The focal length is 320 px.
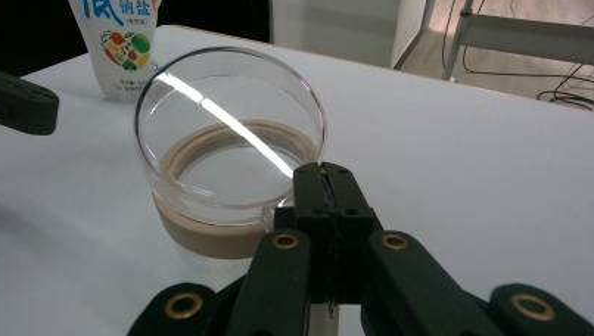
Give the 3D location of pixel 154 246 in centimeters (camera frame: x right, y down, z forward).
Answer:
(-10.3, 5.7, 22.8)

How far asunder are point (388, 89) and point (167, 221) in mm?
344

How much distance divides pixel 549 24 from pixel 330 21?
3.196ft

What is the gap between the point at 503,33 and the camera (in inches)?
58.40

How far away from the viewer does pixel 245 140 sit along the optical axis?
0.558 ft

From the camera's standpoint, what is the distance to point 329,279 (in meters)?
0.080

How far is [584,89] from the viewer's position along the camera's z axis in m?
1.769

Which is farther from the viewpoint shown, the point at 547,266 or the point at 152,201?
the point at 152,201

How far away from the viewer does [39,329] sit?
186 mm

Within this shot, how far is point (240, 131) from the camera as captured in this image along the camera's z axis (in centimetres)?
17.0

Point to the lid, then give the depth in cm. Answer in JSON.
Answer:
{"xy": [227, 133], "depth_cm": 16.9}

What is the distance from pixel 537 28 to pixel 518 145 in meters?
1.516

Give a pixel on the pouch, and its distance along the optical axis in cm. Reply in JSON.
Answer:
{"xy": [121, 39], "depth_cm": 33.7}

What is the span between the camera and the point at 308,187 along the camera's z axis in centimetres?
9.5

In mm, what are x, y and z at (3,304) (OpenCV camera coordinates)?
(-184, 86, 197)

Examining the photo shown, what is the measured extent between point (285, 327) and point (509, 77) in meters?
2.315

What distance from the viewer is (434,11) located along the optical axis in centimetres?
267.9

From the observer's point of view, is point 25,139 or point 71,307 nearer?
point 71,307

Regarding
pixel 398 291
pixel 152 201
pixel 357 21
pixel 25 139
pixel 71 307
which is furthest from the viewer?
pixel 357 21
